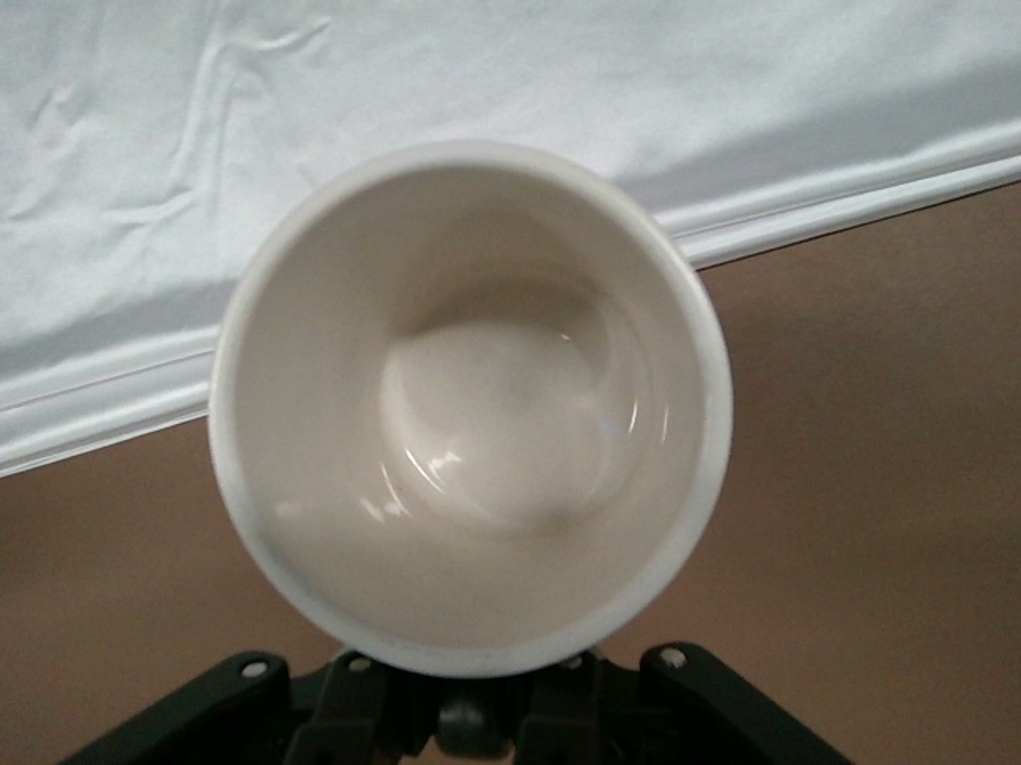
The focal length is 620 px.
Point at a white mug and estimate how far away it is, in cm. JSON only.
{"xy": [469, 405], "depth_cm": 19.2}
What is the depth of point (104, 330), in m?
0.343
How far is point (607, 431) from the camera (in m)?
0.185
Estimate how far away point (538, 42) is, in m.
0.311
